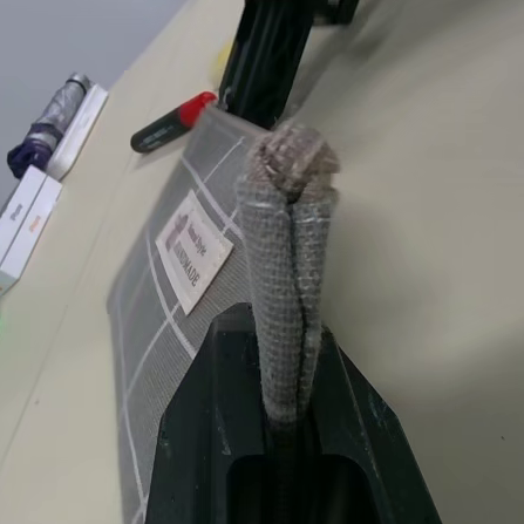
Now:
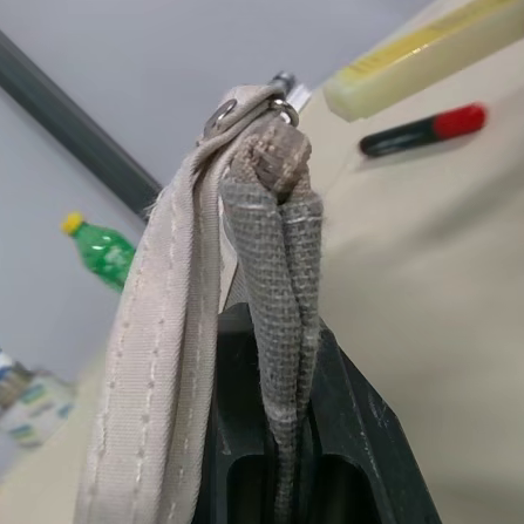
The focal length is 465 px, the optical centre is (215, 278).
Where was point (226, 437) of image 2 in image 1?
on the gripper
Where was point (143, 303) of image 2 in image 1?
moved
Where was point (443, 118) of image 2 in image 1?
[185, 109]
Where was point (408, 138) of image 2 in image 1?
[164, 132]
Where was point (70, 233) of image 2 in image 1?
out of view
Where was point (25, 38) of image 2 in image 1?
out of view
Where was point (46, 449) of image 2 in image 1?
out of view
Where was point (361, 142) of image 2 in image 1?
[131, 140]
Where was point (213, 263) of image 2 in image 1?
moved
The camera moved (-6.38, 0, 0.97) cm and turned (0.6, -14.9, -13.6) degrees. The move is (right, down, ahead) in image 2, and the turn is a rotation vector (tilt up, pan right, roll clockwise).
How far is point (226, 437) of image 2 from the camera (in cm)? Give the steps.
Same point in image 1: it moves with the camera, so can't triangulate
Estimated depth ≈ 5.9 cm
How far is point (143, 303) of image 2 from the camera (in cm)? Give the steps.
Same point in image 1: it moved, so can't triangulate
Estimated depth ≈ 6.3 cm
